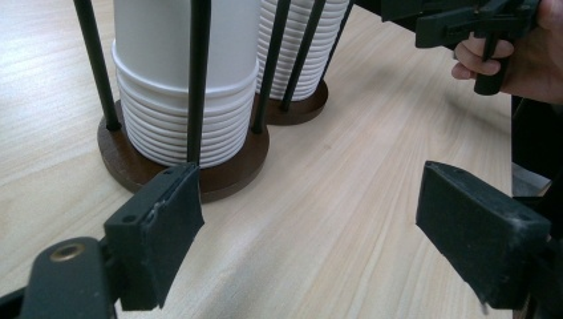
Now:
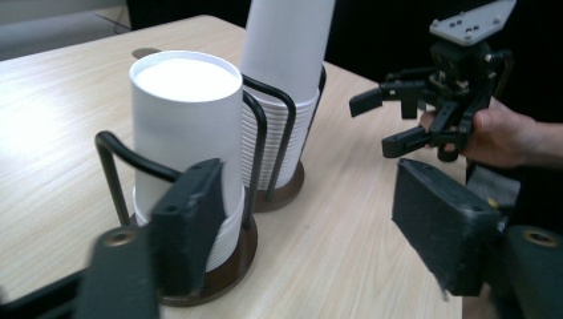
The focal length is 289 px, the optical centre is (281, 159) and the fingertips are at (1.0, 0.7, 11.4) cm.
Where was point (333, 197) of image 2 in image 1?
[361, 122]
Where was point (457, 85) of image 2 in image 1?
out of view
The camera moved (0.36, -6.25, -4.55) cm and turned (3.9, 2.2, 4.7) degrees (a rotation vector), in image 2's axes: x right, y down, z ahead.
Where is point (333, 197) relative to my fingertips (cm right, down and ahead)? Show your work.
Same point in image 1: (361, 122)
Lens distortion: small
Without the rotation = (361, 122) rotated by (-3.9, -2.2, -4.7) degrees = (346, 136)
Disparity in y = 136 - 197 = -61 px
Pixels from centre = 136 - 159 = -23 px
Depth = (focal length * move down - pixels from centre * move ahead) / disparity = (289 * (-6.25) - (-23) * (-4.55)) / (-61) = (-1806.25 - 104.65) / (-61) = -1910.9 / (-61) = 31.3 cm
Right of the camera = (x - centre x) * depth / focal length = (333 - 281) * 31.3 / 289 = 5.6 cm
Down from the camera = (y - centre y) * depth / focal length = (197 - 159) * 31.3 / 289 = 4.1 cm
From the fingertips = (right, down, depth) - fingertips = (5.6, 4.1, 31.3) - (1.0, 0.7, 11.4) = (4.6, 3.4, 19.9) cm
Between the fingers? no
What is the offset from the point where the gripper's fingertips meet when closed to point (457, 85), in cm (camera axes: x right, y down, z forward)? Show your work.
Same point in image 1: out of view, so can't triangulate
Depth: about 28.4 cm
Right of the camera = (x - centre x) * depth / focal length = (457 - 281) * 28.4 / 289 = 17.3 cm
Down from the camera = (y - centre y) * depth / focal length = (85 - 159) * 28.4 / 289 = -7.3 cm
From the fingertips = (right, down, depth) - fingertips = (17.3, -7.3, 28.4) - (1.0, 0.7, 11.4) = (16.3, -8.0, 17.0) cm
Between the fingers? no
